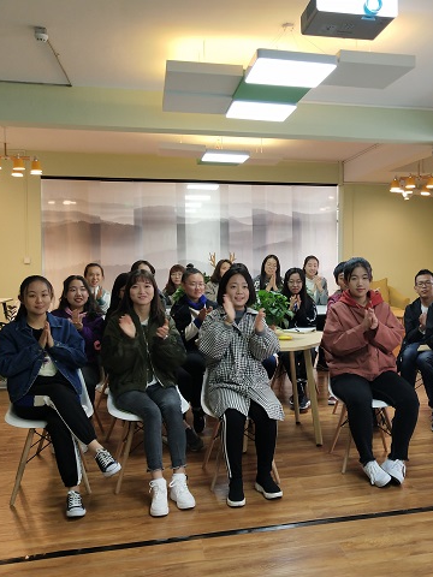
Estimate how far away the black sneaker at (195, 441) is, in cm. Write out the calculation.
Edges: (190, 426), (193, 452)
Real size across the line of sight ≈ 17.9 cm
Size in pixels = √((193 − 190)² + (452 − 426)²) = 26 px
Focal length ≈ 670 px
Distance = focal length × real size ÷ size in pixels = 670 × 17.9 ÷ 26 = 461.3 cm
